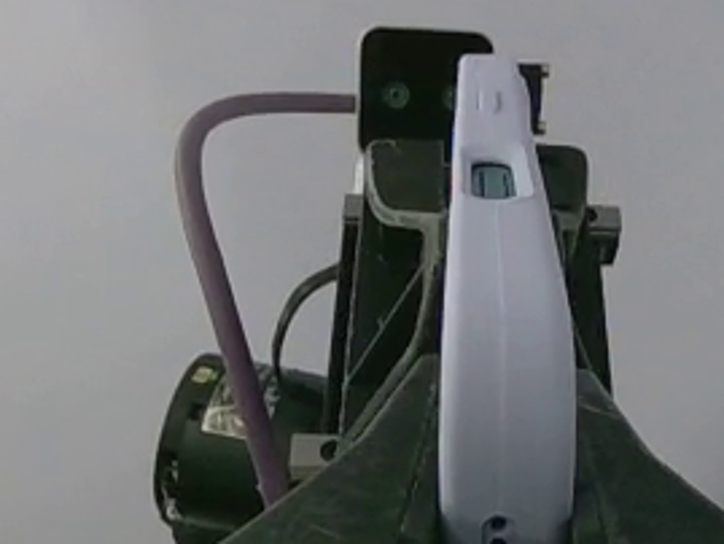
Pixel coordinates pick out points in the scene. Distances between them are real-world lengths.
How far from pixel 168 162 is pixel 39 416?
19.7 cm

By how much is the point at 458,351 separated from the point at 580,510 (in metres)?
0.019

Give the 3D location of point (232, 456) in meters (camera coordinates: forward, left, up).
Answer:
(0.341, 0.039, -0.057)

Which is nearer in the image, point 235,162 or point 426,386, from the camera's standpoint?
point 426,386

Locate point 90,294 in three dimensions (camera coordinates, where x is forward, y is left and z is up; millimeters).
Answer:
(777, 186, -16)

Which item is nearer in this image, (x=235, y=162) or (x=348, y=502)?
(x=348, y=502)

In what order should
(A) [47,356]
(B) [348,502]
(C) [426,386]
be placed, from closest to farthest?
(B) [348,502] < (C) [426,386] < (A) [47,356]

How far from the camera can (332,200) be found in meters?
0.780

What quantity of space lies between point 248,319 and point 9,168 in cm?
19.3

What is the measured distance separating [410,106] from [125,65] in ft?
1.595

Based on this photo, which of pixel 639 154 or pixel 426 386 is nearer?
pixel 426 386

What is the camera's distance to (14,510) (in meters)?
0.783

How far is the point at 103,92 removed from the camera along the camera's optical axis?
0.774 metres

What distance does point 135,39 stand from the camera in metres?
0.773

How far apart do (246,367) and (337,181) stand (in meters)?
0.447

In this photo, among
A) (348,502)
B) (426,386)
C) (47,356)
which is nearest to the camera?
(348,502)

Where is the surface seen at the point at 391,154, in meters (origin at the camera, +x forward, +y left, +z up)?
(0.290, -0.009, 0.032)

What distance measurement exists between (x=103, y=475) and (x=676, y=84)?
0.508 meters

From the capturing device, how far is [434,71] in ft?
1.080

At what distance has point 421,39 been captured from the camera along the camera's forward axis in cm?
32.9

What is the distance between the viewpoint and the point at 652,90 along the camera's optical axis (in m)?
0.789

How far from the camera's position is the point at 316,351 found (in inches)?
30.55

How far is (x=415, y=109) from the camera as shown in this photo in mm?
331
